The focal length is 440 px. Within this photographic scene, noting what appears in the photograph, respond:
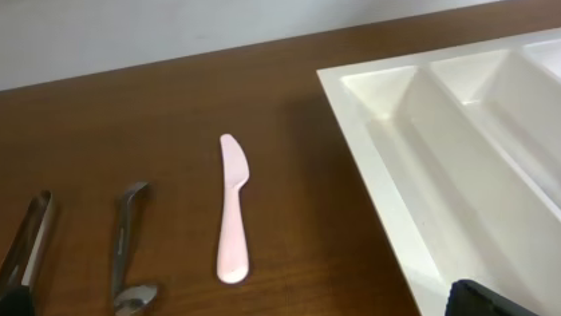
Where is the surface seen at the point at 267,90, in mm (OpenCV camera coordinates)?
(-16, -77, 493)

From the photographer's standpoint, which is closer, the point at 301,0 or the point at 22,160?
the point at 22,160

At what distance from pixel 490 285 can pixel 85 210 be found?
0.312 meters

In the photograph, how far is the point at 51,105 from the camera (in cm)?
53.1

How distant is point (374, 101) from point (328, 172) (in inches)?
3.54

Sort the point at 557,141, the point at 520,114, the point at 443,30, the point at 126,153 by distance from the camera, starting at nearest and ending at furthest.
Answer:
the point at 557,141 → the point at 520,114 → the point at 126,153 → the point at 443,30

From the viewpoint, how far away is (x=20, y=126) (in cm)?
49.7

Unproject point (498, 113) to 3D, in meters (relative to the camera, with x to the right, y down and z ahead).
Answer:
(0.198, -0.041, 0.412)

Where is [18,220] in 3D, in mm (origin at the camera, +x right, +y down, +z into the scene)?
(-232, 55, 365)

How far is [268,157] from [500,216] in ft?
0.615

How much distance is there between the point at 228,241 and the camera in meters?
0.318

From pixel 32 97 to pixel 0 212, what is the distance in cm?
23.7

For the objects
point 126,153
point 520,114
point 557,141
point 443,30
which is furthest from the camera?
point 443,30

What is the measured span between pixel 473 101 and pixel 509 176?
0.505ft

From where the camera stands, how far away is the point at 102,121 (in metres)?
0.485

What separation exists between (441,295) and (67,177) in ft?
1.128

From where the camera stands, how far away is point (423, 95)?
399 mm

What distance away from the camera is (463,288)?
0.304 ft

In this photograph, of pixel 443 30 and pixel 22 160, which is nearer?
pixel 22 160

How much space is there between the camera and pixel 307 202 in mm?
345

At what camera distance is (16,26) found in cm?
54.2

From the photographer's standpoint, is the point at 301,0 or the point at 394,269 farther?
the point at 301,0

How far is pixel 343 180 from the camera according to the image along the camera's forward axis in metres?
0.362
